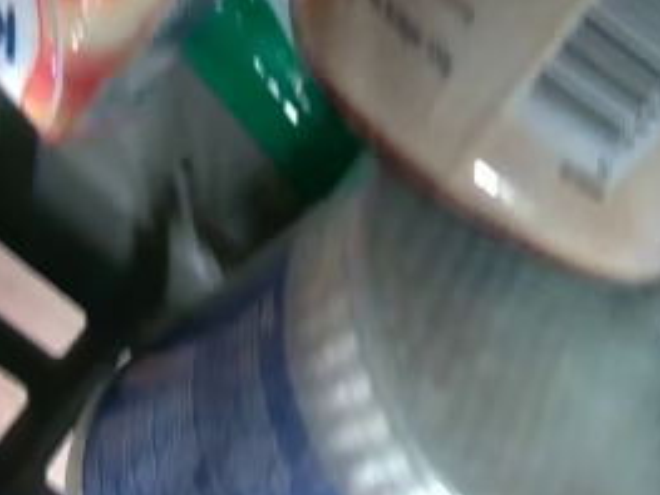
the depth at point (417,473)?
about 3.7 in
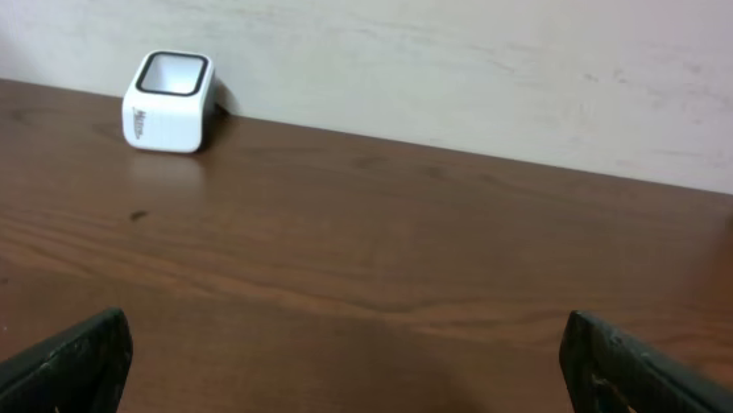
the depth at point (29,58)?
about 22.0 in
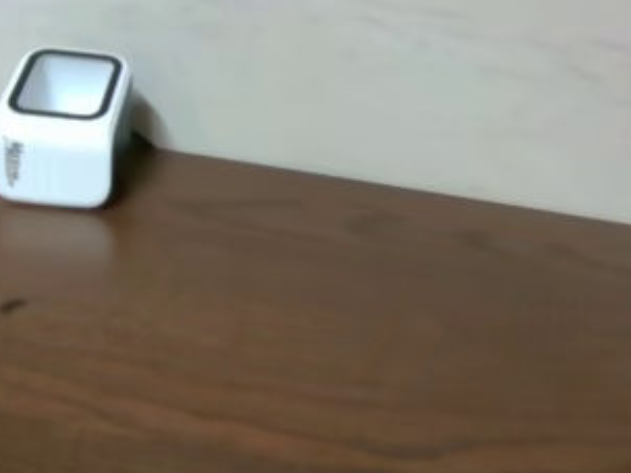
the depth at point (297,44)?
about 21.9 in
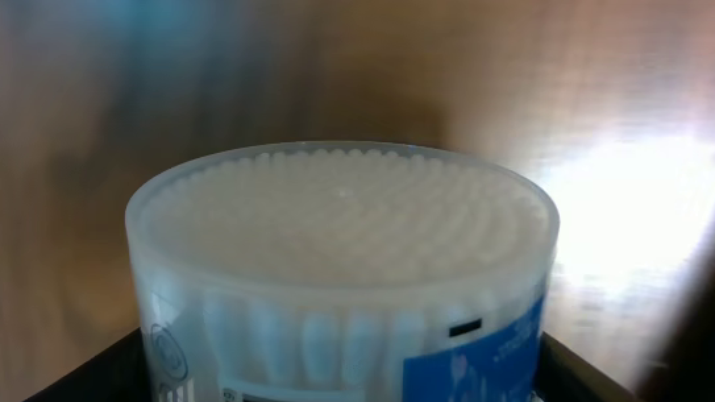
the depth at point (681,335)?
about 4.8 in
